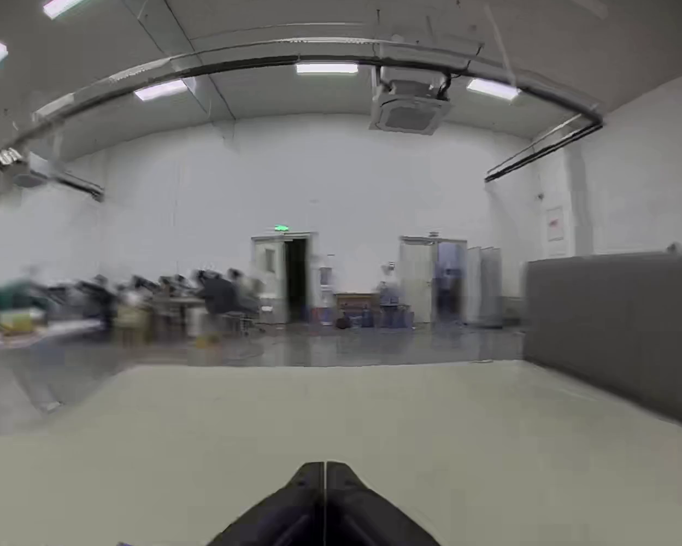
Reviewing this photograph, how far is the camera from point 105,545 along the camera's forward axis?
0.24m

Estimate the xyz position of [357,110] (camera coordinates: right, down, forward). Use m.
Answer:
(0.459, -4.283, 7.551)

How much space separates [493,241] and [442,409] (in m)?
8.03

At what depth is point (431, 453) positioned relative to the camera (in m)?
0.57

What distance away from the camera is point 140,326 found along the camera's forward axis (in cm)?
463.1

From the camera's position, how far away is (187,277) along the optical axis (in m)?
7.24

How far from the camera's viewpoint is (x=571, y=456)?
476 mm

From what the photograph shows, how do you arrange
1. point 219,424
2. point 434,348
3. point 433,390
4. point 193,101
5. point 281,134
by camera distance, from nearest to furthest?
point 219,424 < point 433,390 < point 434,348 < point 193,101 < point 281,134

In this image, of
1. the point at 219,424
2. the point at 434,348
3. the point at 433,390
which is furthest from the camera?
the point at 434,348

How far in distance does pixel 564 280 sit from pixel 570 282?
0.05m

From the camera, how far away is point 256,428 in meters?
0.70

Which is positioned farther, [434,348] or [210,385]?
[434,348]

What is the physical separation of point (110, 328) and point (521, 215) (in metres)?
10.26

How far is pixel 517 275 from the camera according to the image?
25.451 feet

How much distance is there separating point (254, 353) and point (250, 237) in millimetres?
3980

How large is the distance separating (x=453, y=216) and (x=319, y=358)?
222.43 inches

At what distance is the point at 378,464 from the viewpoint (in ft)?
1.77

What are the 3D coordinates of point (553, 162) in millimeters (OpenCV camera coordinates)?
(5813, -3337, 7097)

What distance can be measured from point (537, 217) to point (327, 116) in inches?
252.93

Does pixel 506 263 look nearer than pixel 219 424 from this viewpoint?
No

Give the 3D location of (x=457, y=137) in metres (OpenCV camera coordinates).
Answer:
(3.178, -3.859, 7.873)

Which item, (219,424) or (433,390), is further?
(433,390)

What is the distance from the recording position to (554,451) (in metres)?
0.51
